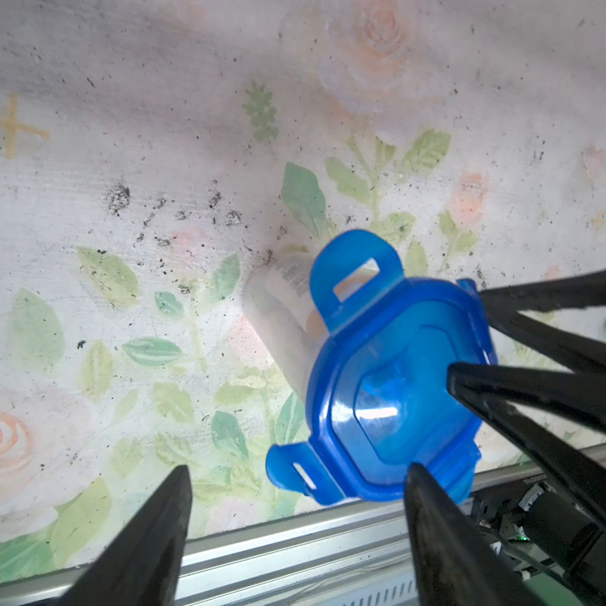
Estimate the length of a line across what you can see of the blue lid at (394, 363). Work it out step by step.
Physical size ≈ 8.4 cm
Opposite edges: (363, 497), (415, 278)
Apparent size = sqrt((415 - 363)^2 + (497 - 278)^2) = 225 px
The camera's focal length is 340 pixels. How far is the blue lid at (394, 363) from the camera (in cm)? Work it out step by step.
Depth = focal length * physical size / apparent size = 340 * 8.4 / 225 = 12.7 cm
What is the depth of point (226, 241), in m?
0.24
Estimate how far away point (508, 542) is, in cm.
42.2
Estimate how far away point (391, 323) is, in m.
0.13
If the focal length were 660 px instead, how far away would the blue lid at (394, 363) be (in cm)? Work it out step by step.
Depth = focal length * physical size / apparent size = 660 * 8.4 / 225 = 24.6 cm
